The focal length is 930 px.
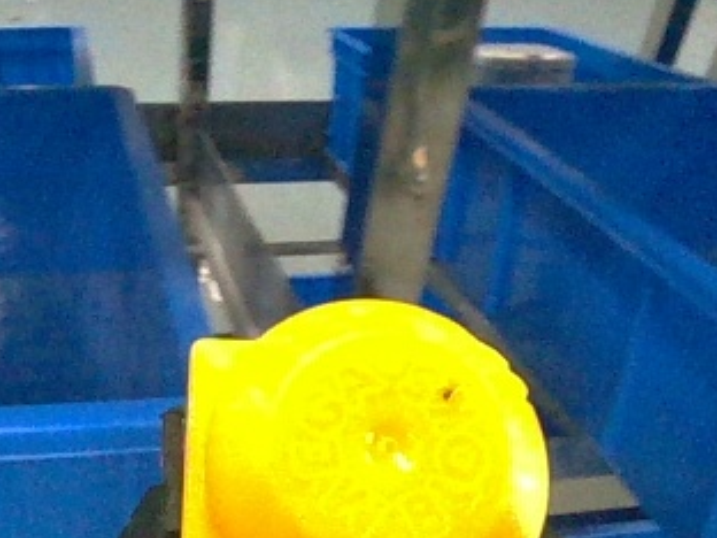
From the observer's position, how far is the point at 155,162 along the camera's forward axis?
0.625m

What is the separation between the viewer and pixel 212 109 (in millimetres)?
1239

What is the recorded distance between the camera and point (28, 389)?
0.658m

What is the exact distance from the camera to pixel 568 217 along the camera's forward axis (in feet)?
2.170

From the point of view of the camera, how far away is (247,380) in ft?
0.245

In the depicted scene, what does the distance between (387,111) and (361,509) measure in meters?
0.389

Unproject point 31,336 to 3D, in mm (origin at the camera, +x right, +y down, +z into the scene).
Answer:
(-264, 54, 716)

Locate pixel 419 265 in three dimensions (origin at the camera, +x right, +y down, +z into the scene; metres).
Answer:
(0.031, -0.002, 0.502)

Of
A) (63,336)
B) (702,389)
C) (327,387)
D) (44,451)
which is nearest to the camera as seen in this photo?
(327,387)

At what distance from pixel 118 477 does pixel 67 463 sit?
0.072 feet

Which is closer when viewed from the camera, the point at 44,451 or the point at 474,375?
the point at 474,375

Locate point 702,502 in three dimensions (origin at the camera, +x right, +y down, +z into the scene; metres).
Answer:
(0.190, 0.131, 0.539)

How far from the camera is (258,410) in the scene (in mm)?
71

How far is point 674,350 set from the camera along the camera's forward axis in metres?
0.552

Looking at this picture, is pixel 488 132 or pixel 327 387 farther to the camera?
pixel 488 132

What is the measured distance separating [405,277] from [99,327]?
334 millimetres

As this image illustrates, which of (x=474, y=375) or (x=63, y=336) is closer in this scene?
(x=474, y=375)

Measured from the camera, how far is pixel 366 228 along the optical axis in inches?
19.07

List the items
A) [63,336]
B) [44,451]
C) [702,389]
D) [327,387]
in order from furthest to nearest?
[63,336], [702,389], [44,451], [327,387]

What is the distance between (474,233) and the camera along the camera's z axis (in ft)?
2.721

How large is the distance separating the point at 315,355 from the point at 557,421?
2.275ft

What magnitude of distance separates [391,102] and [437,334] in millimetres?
376
